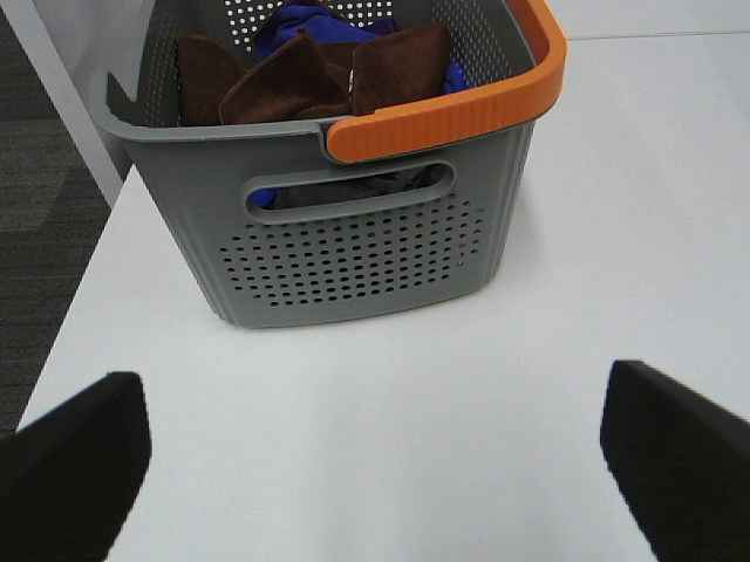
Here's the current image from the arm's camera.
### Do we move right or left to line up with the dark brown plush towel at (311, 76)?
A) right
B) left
B

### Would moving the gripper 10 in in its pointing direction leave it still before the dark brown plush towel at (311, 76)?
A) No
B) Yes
B

